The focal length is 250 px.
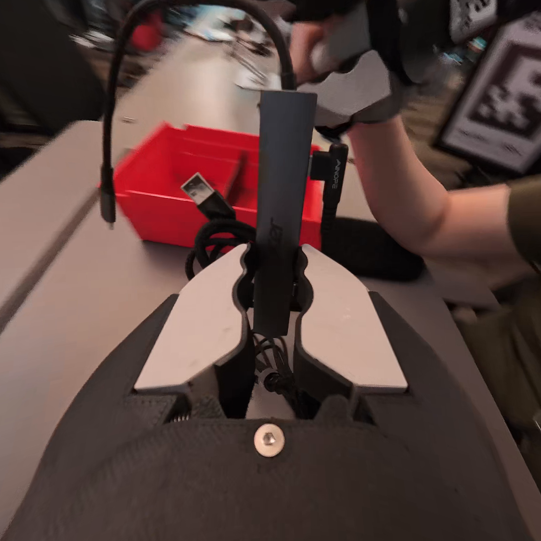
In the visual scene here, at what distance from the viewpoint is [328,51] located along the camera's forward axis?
0.170 m

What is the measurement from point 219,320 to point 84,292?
13.58 inches

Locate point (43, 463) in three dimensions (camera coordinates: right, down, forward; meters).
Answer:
(-0.045, 0.038, 0.053)

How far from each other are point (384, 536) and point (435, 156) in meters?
2.917

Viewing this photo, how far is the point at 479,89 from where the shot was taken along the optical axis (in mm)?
573

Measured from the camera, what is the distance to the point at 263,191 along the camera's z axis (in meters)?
0.111

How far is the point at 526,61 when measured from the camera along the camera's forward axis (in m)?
0.499

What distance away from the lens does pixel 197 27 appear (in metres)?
1.555

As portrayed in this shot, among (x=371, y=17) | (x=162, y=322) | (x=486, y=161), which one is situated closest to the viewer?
(x=162, y=322)

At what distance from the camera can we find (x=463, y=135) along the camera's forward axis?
64.4cm

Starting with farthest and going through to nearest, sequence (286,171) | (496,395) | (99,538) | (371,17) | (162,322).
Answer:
(496,395) → (371,17) → (286,171) → (162,322) → (99,538)

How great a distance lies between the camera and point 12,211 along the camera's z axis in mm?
421

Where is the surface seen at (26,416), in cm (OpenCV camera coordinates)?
(-23.4, 13.9, 25.3)

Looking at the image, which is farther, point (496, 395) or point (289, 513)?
point (496, 395)

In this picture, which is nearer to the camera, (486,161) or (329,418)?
(329,418)

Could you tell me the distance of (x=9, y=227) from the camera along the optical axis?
39.9 centimetres

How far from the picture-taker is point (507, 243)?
12.77 inches

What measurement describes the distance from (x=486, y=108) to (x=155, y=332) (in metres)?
0.855

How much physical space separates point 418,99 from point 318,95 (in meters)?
4.259

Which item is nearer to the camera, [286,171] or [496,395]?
[286,171]

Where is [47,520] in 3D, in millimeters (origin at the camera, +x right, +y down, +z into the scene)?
(-38, 42, 45)

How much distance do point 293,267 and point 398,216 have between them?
0.968 feet

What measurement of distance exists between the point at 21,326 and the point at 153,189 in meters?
0.255
